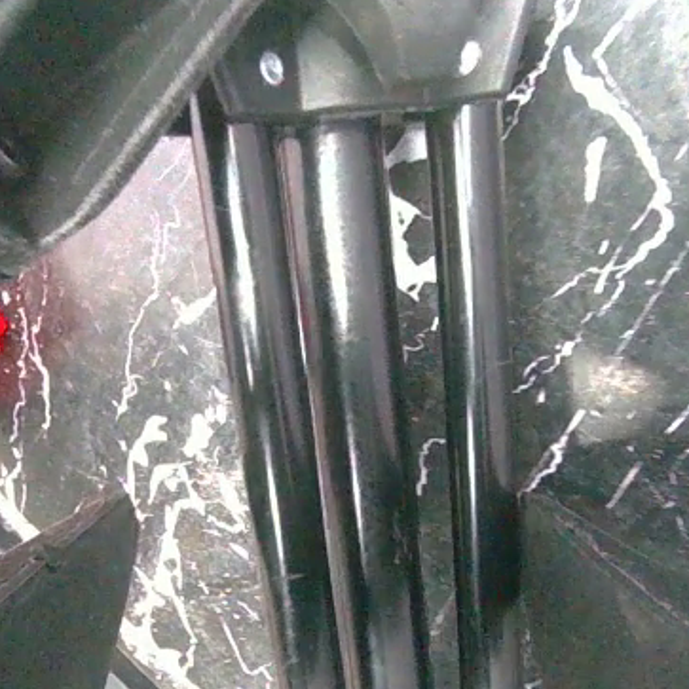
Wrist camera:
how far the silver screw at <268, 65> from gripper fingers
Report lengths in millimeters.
82 millimeters
